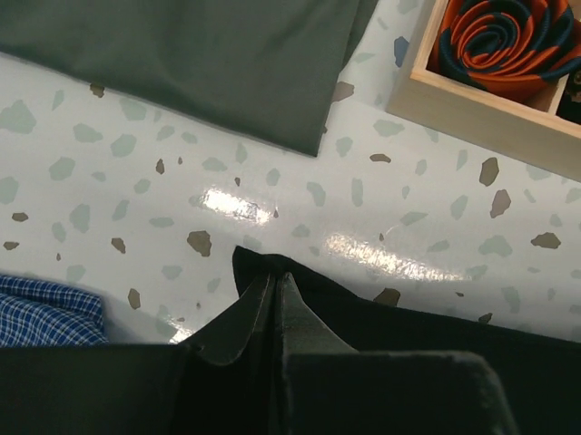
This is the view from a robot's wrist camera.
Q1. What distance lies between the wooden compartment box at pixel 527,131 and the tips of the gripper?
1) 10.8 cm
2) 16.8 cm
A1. 2)

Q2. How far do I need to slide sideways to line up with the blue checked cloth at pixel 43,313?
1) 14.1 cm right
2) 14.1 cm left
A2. 2)

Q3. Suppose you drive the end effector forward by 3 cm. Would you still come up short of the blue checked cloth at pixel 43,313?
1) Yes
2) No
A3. 2)

